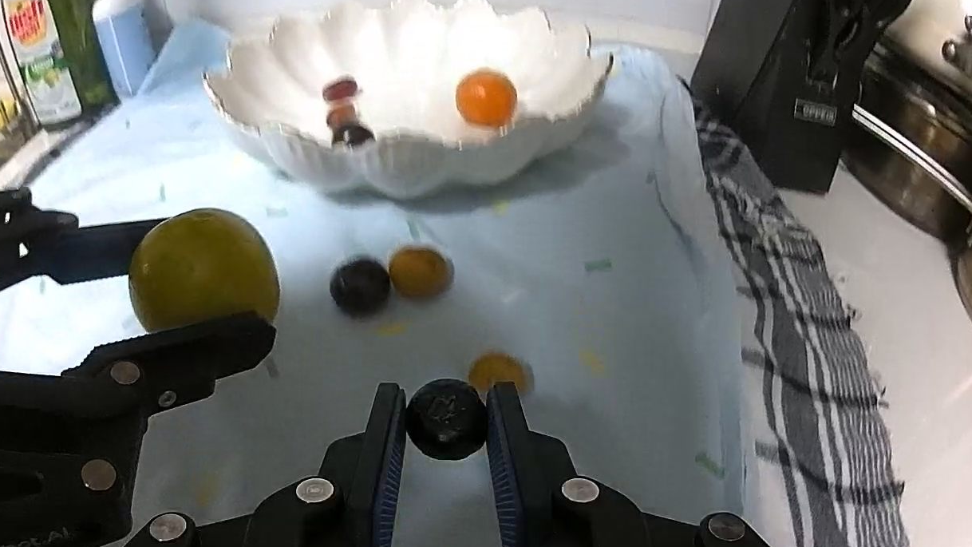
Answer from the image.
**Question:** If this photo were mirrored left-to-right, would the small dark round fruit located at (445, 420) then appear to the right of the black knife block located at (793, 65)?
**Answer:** yes

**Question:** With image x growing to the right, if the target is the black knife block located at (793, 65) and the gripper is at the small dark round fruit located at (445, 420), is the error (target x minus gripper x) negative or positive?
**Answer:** positive

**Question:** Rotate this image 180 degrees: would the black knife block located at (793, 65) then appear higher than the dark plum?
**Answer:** no

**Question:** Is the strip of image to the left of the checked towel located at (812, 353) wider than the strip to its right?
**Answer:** yes

